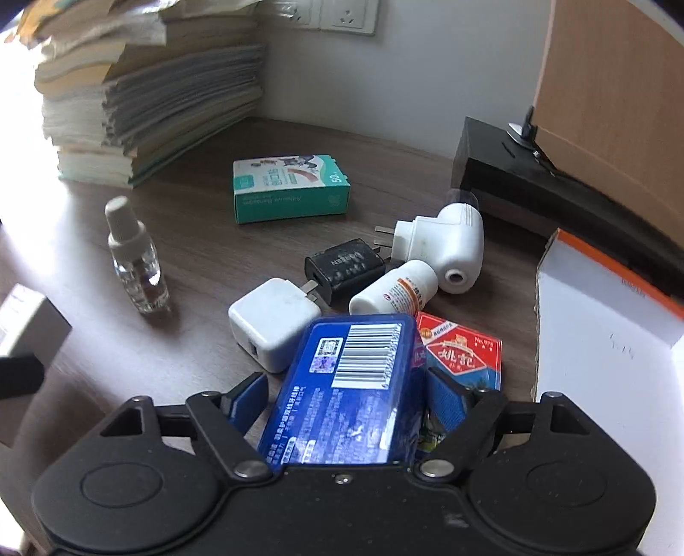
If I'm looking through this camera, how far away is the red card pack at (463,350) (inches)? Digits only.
6.9
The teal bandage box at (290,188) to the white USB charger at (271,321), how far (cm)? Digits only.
13.6
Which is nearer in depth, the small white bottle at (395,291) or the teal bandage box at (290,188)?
small white bottle
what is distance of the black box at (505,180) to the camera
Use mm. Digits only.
240
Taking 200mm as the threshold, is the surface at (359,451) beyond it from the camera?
No.
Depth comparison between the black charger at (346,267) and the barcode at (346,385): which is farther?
black charger
